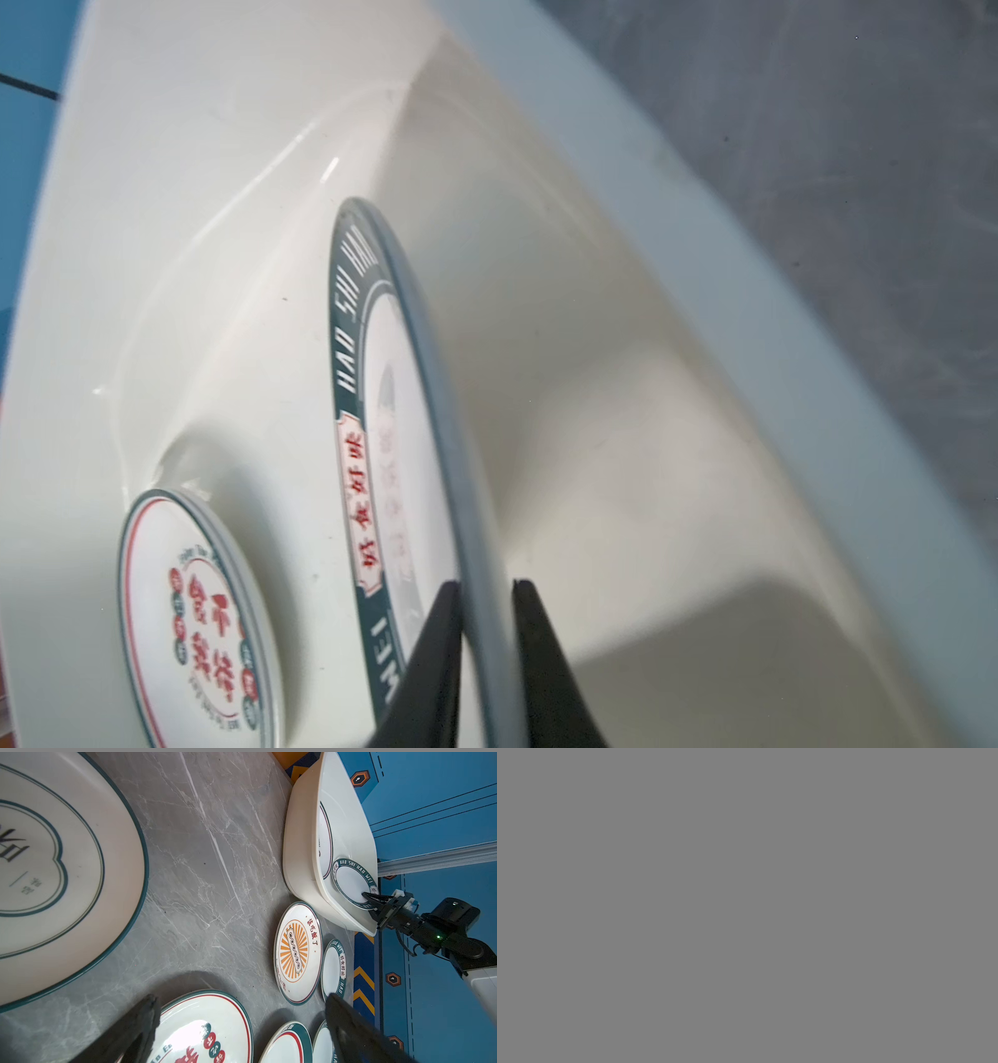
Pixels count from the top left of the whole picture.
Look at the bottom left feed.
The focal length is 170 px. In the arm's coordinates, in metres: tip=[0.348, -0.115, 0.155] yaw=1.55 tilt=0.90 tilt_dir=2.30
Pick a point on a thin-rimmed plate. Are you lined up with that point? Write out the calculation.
Thin-rimmed plate: pixel (67, 860)
Going straight down, the gripper lands at: (154, 963)
Gap right in the picture ≈ -0.076 m
Gap up in the picture ≈ 0.094 m
Picture right, in the arm's axes = (cos(yaw), sin(yaw)) = (cos(1.55), sin(1.55)) = (0.021, 1.000)
Picture up, in the arm's axes = (-sin(yaw), cos(yaw)) = (-1.000, 0.021)
Move = gap right × picture right + gap up × picture up = -0.076 × (0.021, 1.000) + 0.094 × (-1.000, 0.021) = (-0.096, -0.074) m
Target = tip + move = (0.348, -0.115) + (-0.096, -0.074) = (0.252, -0.189) m
Distance to move = √((-0.096)² + (-0.074)²) = 0.121 m
Lined up (within 0.02 m)? 0.121 ≥ 0.02, so no
